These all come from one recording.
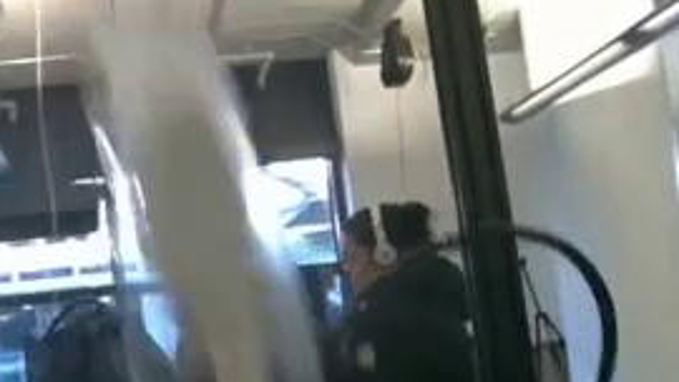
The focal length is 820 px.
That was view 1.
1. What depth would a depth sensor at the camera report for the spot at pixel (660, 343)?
4.69 metres.
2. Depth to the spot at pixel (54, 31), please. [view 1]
4.37 metres.
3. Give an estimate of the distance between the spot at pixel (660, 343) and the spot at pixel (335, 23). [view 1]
2.52 metres.
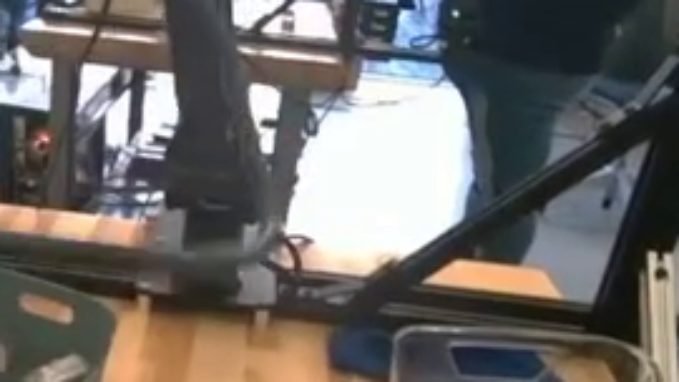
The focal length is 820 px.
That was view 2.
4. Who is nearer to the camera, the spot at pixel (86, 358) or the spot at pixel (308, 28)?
The spot at pixel (86, 358).
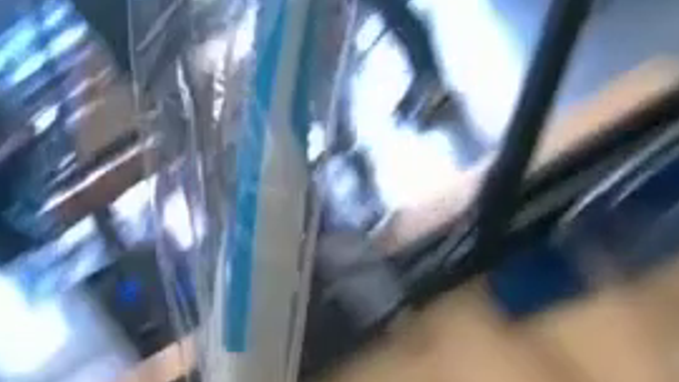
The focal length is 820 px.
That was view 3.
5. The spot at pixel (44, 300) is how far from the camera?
3.67 metres.
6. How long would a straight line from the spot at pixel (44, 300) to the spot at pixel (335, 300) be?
3.35 metres.
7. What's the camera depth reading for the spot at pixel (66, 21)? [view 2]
2.05 metres.
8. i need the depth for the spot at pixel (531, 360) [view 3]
0.54 metres.
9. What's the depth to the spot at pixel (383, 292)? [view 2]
0.76 metres.
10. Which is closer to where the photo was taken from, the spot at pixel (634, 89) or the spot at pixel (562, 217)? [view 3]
The spot at pixel (562, 217).
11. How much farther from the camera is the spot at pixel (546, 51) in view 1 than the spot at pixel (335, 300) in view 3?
4.33 metres.
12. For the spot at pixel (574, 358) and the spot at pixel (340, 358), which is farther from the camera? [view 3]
The spot at pixel (340, 358).
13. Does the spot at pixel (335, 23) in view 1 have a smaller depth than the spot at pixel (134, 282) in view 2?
Nope.
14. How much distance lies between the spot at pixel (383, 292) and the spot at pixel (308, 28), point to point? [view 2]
1.56 metres.
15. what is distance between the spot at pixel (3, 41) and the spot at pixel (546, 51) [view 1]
3.01 metres.
